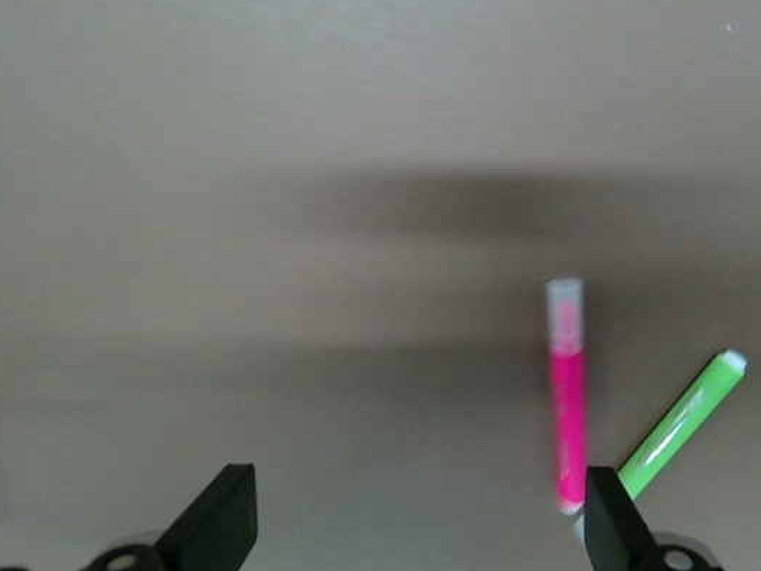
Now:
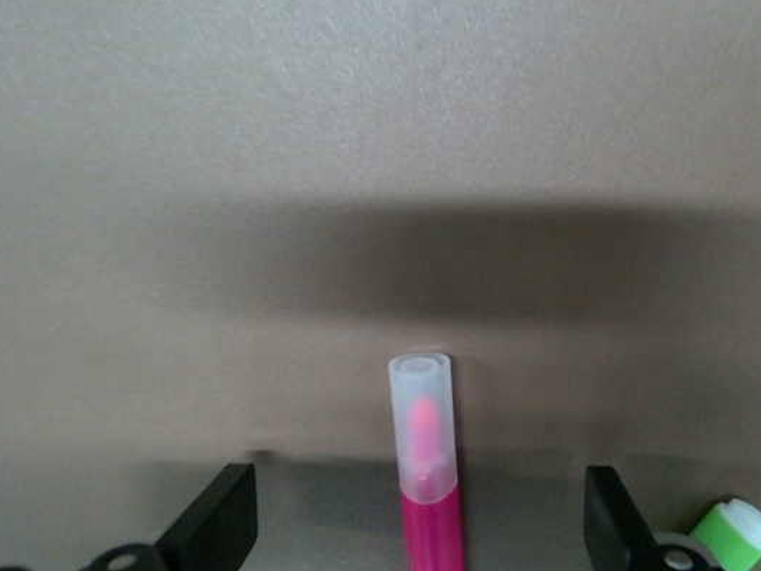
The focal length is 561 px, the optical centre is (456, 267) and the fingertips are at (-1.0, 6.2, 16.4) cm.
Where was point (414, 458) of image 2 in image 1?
[563, 332]
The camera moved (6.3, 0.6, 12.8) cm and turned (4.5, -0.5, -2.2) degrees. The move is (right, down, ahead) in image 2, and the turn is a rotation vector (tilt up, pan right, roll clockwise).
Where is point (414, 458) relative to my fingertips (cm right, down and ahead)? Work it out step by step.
In image 1: (563, 332)
Lens distortion: small
Corrected for the turn = (563, 332) rotated by (-4.5, 0.5, 2.2) degrees = (566, 382)
Disparity in x = 566 − 414 = 152 px
Pixels from centre = 566 − 456 = 110 px
Depth = (focal length × move right − pixels from centre × move ahead) ÷ disparity = (561 × 6.3 − 110 × 12.8) ÷ 152 = (3534.3 − 1408) ÷ 152 = 2126.3 ÷ 152 = 14.0 cm
Right of the camera = (x − centre x) × depth ÷ focal length = (414 − 456) × 14.0 ÷ 561 = -1.0 cm
Down from the camera = (y − centre y) × depth ÷ focal length = (458 − 267) × 14.0 ÷ 561 = 4.8 cm
Offset = (right, down, depth) − fingertips = (-1.0, 4.8, 14.0) − (-1.0, 6.2, 16.4) = (0.0, -1.4, -2.4) cm
Between the fingers? maybe
